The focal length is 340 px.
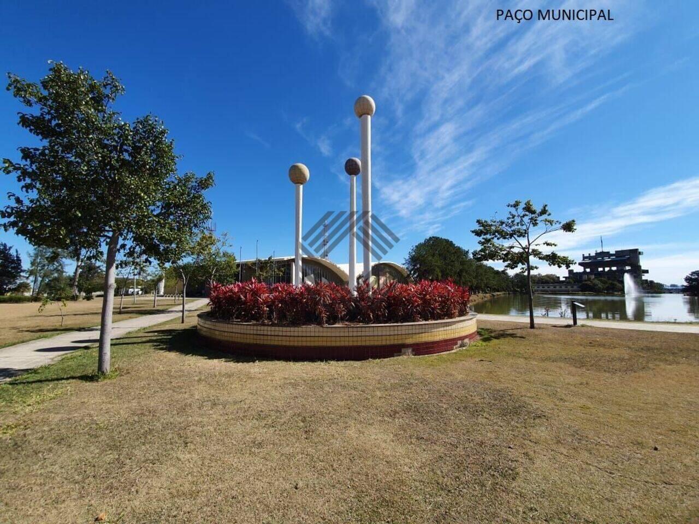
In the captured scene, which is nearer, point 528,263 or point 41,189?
point 41,189

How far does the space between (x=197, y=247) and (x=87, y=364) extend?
388 cm

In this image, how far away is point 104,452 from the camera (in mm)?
3189

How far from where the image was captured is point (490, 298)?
6544 centimetres

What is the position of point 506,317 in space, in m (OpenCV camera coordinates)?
(7.26, 2.59, 15.73)

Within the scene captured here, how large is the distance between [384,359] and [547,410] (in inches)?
127

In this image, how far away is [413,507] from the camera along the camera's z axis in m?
2.39

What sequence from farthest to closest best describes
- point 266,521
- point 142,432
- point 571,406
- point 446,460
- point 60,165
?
point 60,165 → point 571,406 → point 142,432 → point 446,460 → point 266,521

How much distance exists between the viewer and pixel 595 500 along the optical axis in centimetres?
244

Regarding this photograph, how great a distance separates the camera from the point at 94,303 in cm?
3189

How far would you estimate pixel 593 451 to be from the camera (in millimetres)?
3146

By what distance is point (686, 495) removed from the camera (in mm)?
2502

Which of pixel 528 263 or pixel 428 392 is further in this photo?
pixel 528 263

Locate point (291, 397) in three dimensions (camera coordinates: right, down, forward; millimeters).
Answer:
(-789, 1852, 4660)

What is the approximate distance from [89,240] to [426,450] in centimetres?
595

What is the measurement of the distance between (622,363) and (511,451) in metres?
5.21

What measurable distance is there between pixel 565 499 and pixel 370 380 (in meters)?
3.22

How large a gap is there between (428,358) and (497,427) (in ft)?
11.2

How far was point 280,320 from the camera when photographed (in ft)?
25.1

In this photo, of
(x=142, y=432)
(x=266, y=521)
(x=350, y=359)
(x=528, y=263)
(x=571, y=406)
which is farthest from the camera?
(x=528, y=263)

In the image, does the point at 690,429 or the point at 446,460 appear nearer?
the point at 446,460

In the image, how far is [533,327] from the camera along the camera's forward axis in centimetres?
1168

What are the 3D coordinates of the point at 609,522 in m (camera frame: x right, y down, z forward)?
(1.70, 1.70, 2.23)
